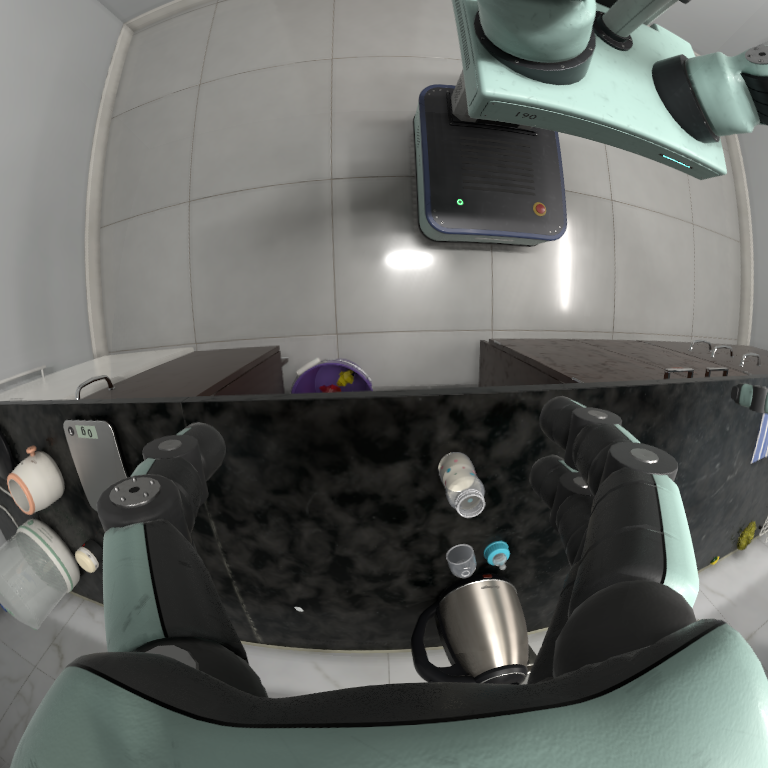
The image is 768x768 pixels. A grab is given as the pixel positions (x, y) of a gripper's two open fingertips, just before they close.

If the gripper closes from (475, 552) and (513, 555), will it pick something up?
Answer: Yes

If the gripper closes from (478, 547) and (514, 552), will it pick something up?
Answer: Yes

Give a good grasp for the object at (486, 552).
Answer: [[475, 557], [516, 545]]

